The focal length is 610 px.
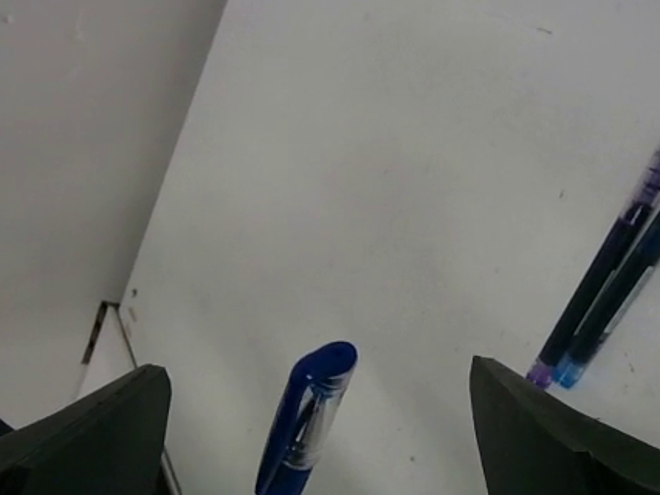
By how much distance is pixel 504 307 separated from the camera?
0.905ft

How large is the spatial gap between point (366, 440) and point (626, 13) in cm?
24.0

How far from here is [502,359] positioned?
27.1cm

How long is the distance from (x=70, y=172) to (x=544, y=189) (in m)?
0.536

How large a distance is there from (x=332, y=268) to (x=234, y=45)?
287 mm

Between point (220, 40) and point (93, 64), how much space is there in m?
0.131

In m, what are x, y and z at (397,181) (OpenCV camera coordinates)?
(0.038, -0.037, 0.353)

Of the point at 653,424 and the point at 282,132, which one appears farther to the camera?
the point at 282,132

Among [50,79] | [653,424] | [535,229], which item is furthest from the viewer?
[50,79]

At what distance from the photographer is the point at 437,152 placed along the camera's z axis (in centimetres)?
33.1

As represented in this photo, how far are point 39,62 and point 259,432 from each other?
0.419 meters

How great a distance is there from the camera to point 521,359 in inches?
10.33

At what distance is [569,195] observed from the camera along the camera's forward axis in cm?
26.0

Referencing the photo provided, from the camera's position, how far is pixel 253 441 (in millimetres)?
426

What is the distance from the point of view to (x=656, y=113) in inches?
9.29

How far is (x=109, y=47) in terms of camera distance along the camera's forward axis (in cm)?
62.1

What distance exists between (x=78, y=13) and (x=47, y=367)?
41.1 centimetres

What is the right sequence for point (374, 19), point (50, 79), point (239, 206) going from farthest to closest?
point (50, 79)
point (239, 206)
point (374, 19)

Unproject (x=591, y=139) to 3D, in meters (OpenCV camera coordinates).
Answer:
(0.109, -0.045, 0.257)

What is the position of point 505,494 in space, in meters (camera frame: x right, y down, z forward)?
(0.034, 0.048, 0.114)

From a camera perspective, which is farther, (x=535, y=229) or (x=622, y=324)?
(x=535, y=229)

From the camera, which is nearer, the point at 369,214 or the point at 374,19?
the point at 369,214

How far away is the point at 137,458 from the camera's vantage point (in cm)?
12.2
